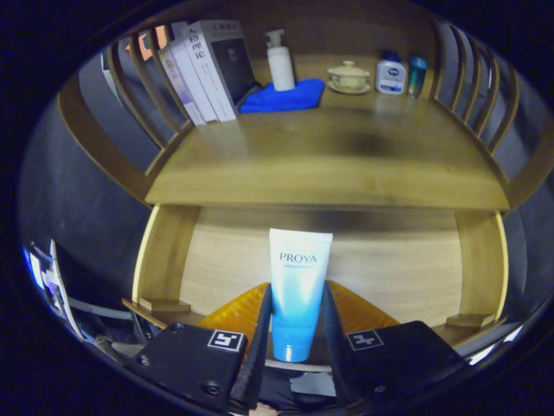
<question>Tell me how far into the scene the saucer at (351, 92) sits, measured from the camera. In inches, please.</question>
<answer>10.7</answer>
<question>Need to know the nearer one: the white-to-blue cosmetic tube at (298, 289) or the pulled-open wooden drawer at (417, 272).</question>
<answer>white-to-blue cosmetic tube</answer>
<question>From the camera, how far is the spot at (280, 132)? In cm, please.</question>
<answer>24.8</answer>
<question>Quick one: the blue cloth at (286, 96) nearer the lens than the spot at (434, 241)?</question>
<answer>No</answer>
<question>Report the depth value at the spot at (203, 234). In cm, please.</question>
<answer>32.8</answer>
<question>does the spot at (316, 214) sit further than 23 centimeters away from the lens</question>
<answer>Yes</answer>
